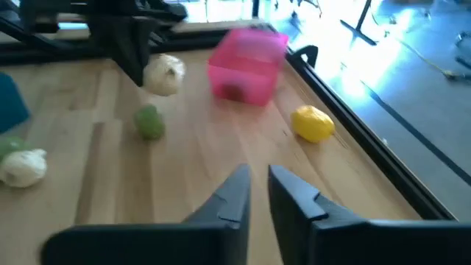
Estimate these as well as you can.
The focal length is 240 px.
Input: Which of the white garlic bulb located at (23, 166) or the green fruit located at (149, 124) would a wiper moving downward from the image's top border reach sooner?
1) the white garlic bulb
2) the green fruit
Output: 2
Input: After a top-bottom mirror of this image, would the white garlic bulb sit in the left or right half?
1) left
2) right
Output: 1
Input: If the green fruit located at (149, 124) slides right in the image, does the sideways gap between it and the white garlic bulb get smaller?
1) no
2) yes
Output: 1
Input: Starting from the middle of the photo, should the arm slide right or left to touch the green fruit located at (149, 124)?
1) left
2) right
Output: 1
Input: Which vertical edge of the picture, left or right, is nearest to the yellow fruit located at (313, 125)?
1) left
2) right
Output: 2
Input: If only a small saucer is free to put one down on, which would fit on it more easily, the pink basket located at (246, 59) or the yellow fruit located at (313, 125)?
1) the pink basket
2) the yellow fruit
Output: 2
